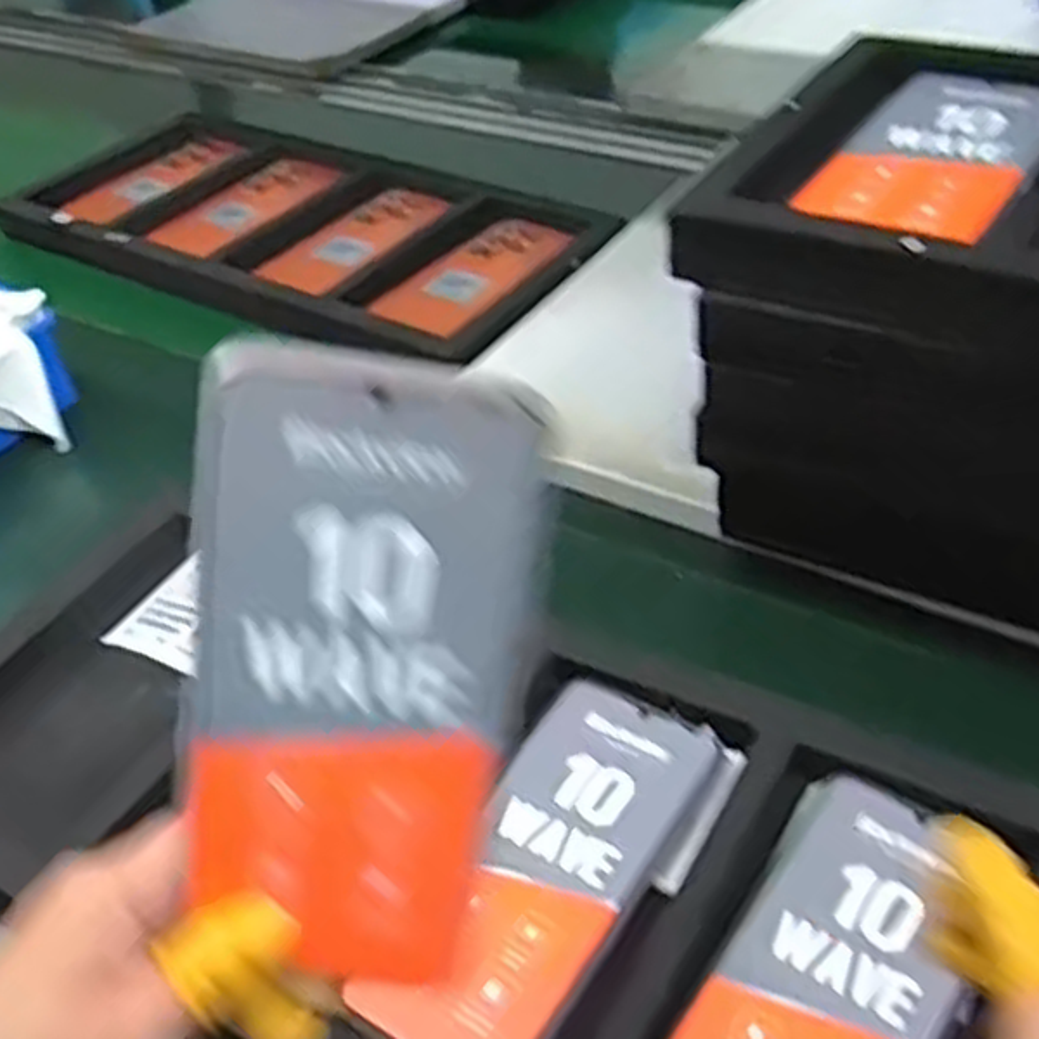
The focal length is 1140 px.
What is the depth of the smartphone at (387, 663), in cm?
28.4
